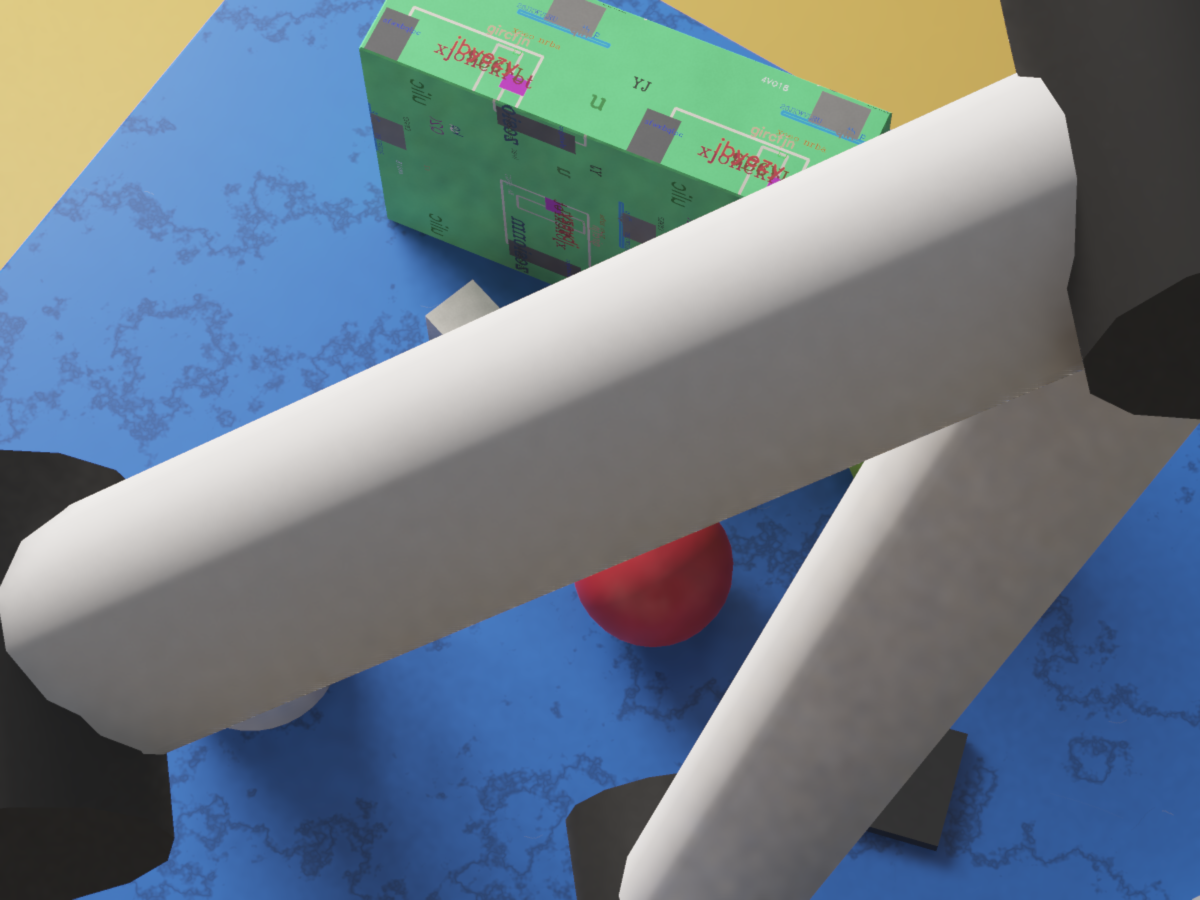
**The spot at pixel <1073, 375> further away than the spot at pixel <620, 69>? True or false?**
false

**Which has the larger distance to the camera, the spot at pixel <705, 749> or the box located at <578, 127>?**
the box located at <578, 127>

**The spot at pixel <620, 69> to the box located at <578, 127>, how far in cm?**
approximately 3 centimetres

**camera to the spot at pixel <639, 62> distance pls
In cm, please.**
approximately 121 centimetres

**how far is it the spot at pixel <614, 39> to the spot at pixel <476, 31>
In cm, please.**
approximately 6 centimetres

**How far does the spot at pixel <533, 174> lie from the point of view of this shot in cm?**
approximately 125 centimetres

